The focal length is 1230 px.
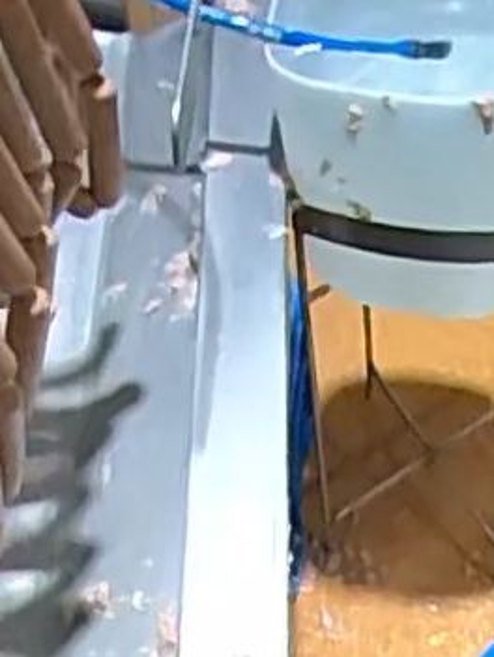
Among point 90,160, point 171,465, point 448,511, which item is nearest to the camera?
point 90,160

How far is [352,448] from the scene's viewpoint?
1.61 meters

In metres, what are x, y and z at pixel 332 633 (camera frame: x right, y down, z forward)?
(0.103, 0.369, 1.476)

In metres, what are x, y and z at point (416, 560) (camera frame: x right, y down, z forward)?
(0.211, 0.290, 1.514)

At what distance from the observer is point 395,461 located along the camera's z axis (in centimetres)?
157.8

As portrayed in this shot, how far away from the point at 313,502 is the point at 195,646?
2.509 ft

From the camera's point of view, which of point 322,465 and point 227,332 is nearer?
point 227,332

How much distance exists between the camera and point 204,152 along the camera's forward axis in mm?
1104

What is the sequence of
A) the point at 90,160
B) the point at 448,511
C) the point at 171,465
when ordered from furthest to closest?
the point at 448,511 > the point at 171,465 > the point at 90,160

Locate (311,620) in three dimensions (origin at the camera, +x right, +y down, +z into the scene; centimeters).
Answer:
(7.9, 35.6, 148.9)

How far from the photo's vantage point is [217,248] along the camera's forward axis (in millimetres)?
1001

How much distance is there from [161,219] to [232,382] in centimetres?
23.1

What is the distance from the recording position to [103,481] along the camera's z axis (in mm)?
940

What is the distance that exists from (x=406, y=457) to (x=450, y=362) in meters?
0.16

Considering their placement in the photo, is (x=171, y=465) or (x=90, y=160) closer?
(x=90, y=160)

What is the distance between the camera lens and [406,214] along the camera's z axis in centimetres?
102.4

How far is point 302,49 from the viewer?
986 mm

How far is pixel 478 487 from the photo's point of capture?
154.4cm

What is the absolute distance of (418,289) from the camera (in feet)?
3.59

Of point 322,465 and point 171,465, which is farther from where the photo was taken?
point 322,465

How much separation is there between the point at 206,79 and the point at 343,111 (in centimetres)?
21.4

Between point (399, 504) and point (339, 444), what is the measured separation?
126 mm

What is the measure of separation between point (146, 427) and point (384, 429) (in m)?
0.72
